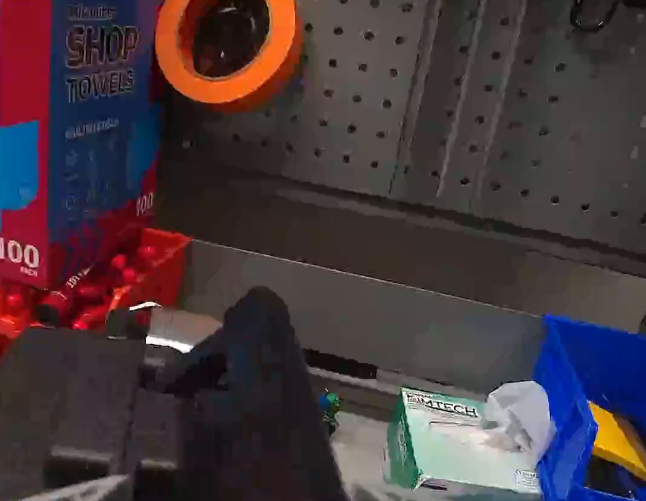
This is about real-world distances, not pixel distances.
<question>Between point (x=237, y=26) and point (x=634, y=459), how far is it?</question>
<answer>~44.9 cm.</answer>
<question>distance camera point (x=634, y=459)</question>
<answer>~41.5 cm.</answer>
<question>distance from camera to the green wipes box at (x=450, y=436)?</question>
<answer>~45.1 cm.</answer>
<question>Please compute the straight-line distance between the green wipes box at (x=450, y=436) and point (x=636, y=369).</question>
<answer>~17.8 cm.</answer>
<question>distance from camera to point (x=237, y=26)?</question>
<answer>~48.3 cm.</answer>
